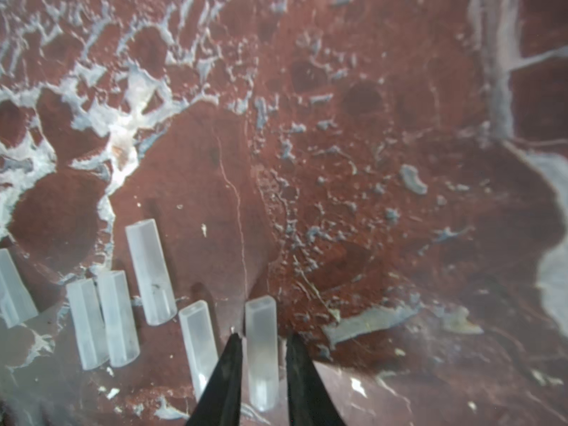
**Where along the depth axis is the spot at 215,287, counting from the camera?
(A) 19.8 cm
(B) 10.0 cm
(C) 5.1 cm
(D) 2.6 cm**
B

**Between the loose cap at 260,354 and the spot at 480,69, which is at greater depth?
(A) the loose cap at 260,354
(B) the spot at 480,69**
A

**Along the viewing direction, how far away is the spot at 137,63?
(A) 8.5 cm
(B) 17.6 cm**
A

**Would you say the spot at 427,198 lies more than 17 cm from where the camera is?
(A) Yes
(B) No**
B

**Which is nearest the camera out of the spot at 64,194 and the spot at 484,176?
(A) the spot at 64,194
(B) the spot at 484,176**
B

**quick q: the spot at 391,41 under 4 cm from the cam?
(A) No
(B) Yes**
A

